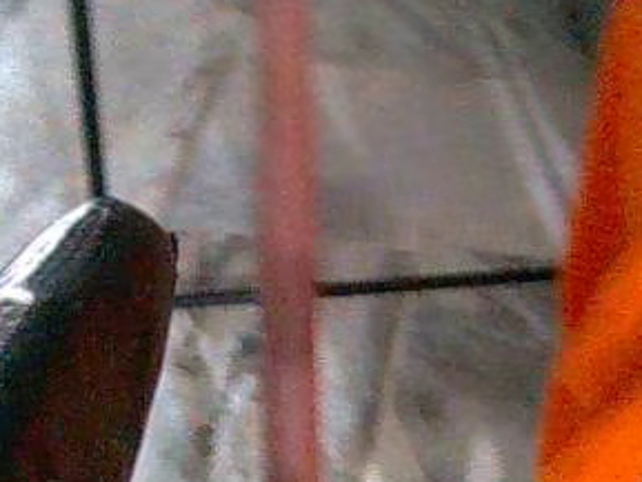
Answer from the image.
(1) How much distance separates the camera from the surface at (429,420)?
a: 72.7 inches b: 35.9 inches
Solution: b
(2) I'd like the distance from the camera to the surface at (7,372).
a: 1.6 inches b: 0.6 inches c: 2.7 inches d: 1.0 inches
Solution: c
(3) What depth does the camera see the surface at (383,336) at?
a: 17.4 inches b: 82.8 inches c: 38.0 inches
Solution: c
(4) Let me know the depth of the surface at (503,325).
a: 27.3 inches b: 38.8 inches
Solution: b
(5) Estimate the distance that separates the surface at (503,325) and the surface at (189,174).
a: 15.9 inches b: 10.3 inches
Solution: a
